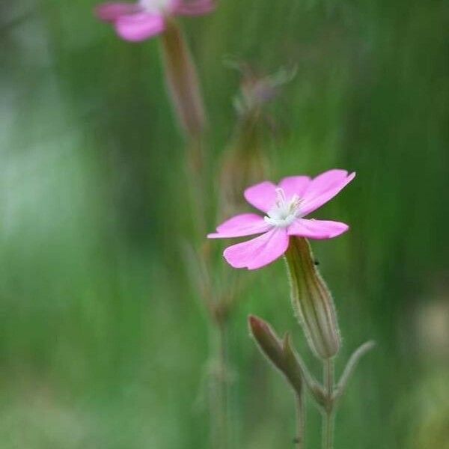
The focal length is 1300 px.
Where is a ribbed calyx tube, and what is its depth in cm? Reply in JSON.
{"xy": [312, 300], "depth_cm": 14.6}
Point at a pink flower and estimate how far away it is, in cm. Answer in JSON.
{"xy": [282, 217], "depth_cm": 14.9}
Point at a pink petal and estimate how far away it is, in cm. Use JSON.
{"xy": [258, 250], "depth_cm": 13.8}
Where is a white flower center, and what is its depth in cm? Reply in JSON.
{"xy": [283, 210], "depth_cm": 14.9}
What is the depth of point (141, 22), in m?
0.179
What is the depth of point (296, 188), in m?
0.157
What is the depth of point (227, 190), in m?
0.180
